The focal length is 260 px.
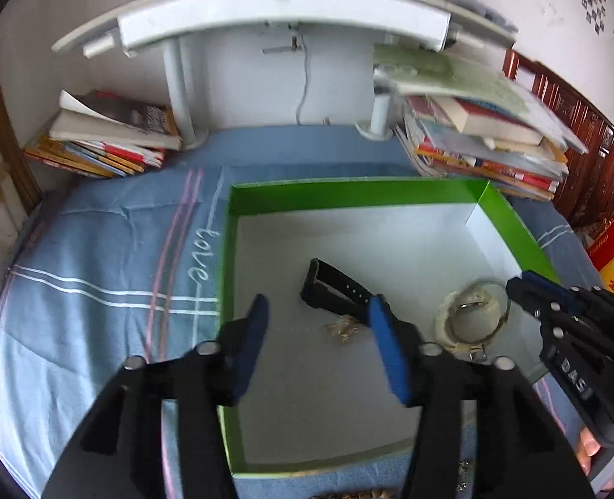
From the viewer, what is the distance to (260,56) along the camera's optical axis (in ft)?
1.16

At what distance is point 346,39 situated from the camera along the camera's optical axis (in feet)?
1.10

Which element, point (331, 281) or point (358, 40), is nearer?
point (331, 281)

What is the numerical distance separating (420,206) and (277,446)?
0.26 m

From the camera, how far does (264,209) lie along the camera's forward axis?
22.9 centimetres

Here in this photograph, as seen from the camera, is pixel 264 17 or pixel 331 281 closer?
pixel 264 17

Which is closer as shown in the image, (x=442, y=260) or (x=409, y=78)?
(x=409, y=78)

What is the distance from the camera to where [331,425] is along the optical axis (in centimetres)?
15.7

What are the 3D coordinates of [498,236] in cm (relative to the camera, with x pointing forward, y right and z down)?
(23.2, 21.4, -1.1)

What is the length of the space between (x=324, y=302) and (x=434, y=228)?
16.6 cm

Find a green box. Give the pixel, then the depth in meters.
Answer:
[356,196], 0.232 meters

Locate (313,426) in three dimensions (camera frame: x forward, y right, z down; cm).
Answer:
(15.7, 0.3, 13.0)

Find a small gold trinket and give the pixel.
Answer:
(343,332)

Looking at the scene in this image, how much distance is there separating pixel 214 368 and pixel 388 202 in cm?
22.0

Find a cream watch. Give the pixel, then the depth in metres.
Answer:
[465, 324], 0.189 metres

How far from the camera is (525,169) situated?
27.1 centimetres

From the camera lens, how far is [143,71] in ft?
1.05

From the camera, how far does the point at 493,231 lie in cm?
24.0

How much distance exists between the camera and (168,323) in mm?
204

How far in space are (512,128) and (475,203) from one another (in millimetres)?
118

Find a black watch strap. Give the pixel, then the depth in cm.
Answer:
(339, 293), 20.7 cm

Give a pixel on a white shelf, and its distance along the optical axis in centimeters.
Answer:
[276,13], 11.6 centimeters
